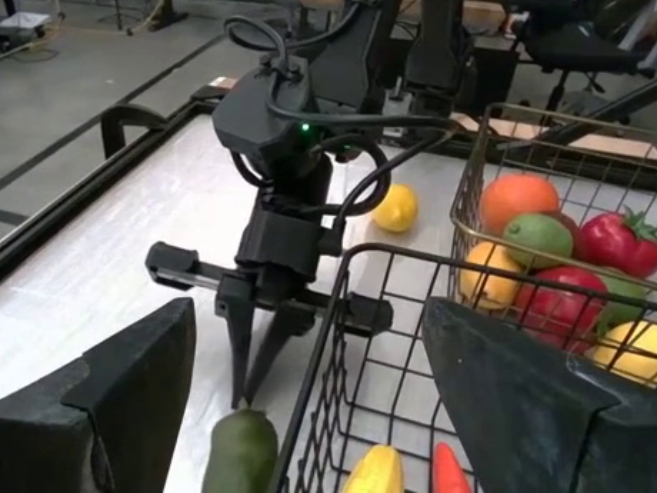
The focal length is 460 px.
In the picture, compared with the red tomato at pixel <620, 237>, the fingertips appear lower.
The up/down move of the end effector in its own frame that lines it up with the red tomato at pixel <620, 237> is 8.7 centimeters down.
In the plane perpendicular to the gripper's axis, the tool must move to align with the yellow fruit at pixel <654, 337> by 25.9 centimeters right and 11.7 centimeters down.
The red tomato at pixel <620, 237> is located 44.5 centimeters from the end effector's fingertips.
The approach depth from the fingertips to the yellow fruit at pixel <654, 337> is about 18.0 centimeters.
